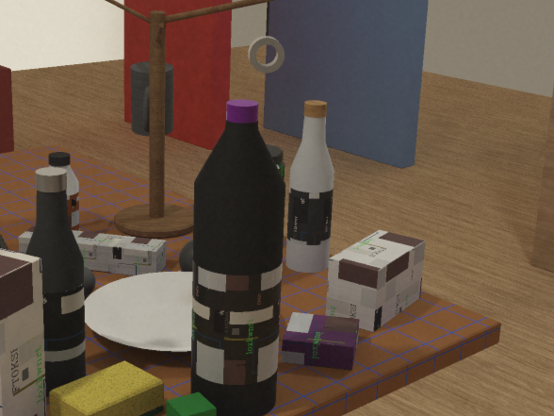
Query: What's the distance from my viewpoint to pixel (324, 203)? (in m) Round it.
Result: About 1.35 m
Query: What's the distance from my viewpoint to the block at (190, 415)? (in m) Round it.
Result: About 0.93 m
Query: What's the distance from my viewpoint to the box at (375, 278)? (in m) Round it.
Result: About 1.18 m
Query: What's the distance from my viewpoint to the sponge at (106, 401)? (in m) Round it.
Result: About 0.95 m
